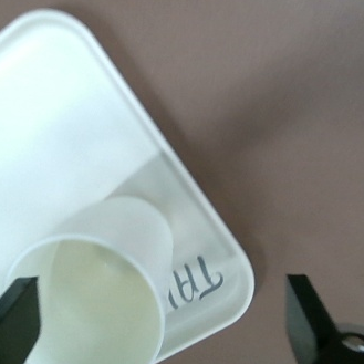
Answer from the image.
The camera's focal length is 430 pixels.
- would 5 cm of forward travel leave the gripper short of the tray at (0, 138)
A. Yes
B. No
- A
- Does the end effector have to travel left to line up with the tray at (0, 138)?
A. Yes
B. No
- A
